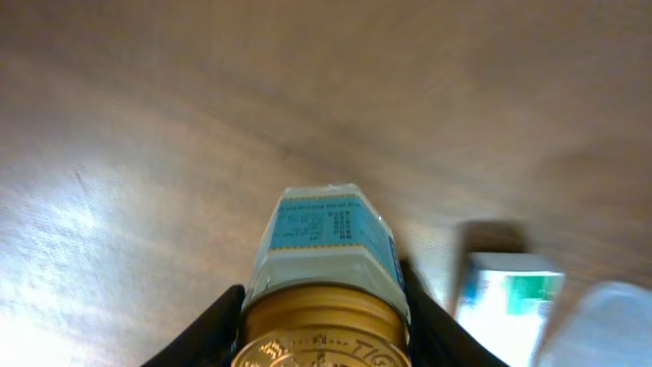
Q: From the camera's point of view, is point (457, 118) more than 0.15m away?
A: Yes.
Q: Say whether point (106, 152) is located less than 0.1m from the camera that shot this.
A: No.
Q: So how far away from us is point (447, 171) in this picture? Answer in a sentence.
A: Point (447, 171) sits about 0.243m away.
